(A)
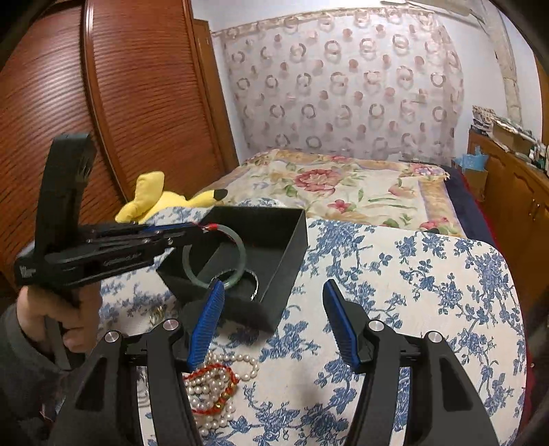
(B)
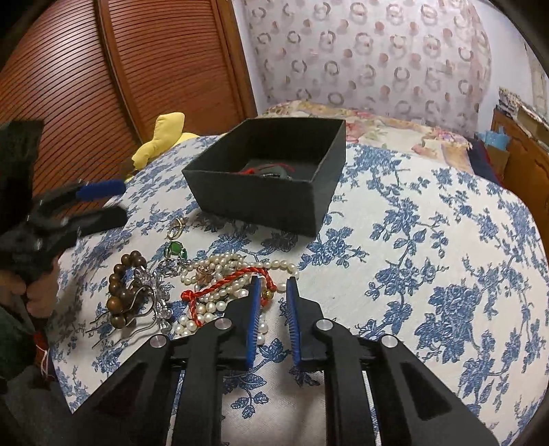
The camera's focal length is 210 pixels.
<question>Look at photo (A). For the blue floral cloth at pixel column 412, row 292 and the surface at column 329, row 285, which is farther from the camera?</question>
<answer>blue floral cloth at pixel column 412, row 292</answer>
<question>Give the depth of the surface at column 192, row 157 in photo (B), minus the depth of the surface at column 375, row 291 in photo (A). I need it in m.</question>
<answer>0.147</answer>
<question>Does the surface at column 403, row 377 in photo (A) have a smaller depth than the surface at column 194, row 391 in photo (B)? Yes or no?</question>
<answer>no</answer>
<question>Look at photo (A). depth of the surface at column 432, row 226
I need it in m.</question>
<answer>0.613</answer>
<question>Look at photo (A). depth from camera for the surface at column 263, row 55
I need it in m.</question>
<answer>1.521</answer>
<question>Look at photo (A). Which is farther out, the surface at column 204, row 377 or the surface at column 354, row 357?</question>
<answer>surface at column 204, row 377</answer>
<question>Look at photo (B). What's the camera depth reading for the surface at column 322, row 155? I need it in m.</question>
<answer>0.236</answer>
